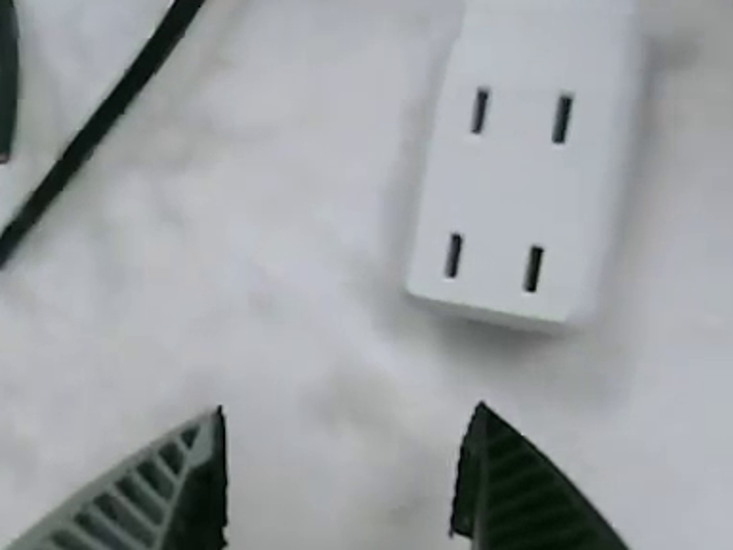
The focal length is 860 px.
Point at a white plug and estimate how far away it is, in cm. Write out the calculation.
Position in the image: (541, 92)
Edge pixels: (435, 119), (631, 153)
Size in pixels = √((631 − 435)² + (153 − 119)²) = 199 px
Real size ≈ 2.9 cm
Distance = focal length × real size / size in pixels = 860 × 2.9 / 199 = 12.5 cm
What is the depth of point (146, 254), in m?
0.18
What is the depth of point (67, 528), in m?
0.10
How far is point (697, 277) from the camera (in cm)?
13.0
